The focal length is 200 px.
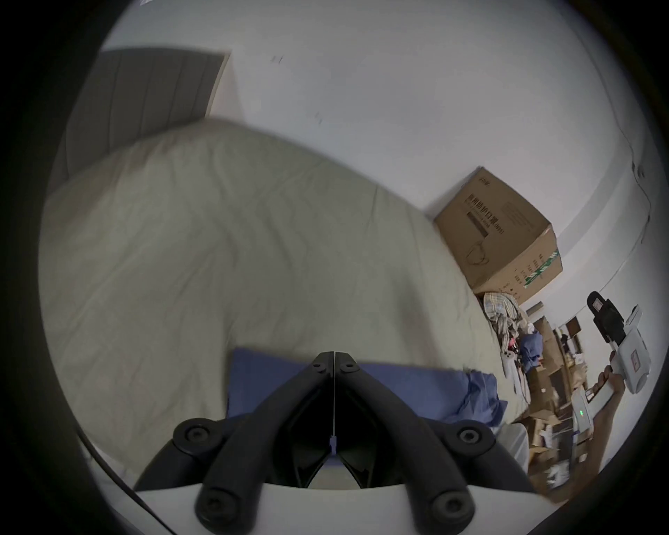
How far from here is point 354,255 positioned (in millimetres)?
453

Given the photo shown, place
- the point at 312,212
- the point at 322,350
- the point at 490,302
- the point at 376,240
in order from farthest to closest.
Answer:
the point at 490,302 → the point at 376,240 → the point at 312,212 → the point at 322,350

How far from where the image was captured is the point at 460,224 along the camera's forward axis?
0.967 metres

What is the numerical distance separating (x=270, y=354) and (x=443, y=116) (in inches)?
47.82

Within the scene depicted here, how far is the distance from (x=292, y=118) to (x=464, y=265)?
44.84 inches

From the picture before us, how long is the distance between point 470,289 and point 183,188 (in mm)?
1066

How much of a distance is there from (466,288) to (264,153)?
967 mm

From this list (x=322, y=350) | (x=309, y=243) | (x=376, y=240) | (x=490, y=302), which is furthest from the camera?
(x=490, y=302)

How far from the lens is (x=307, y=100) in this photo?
0.722m

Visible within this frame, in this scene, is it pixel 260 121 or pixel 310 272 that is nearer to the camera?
pixel 310 272

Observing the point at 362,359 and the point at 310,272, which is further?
the point at 310,272

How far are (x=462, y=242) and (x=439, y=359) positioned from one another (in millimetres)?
781

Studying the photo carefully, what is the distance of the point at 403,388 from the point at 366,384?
0.908 ft

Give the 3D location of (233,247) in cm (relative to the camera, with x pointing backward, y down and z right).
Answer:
(-30.1, -3.5, -16.9)

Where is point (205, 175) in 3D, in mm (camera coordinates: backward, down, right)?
(-375, -223, -312)

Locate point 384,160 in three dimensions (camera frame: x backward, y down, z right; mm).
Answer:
(-945, -583, 267)

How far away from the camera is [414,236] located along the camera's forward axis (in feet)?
2.458

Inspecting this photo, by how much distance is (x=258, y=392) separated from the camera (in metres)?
0.187

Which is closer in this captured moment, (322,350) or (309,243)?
(322,350)

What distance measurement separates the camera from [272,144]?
690 millimetres

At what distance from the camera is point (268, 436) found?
0.141 ft

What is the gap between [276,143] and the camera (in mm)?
724

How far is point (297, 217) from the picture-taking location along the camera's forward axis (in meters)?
0.439
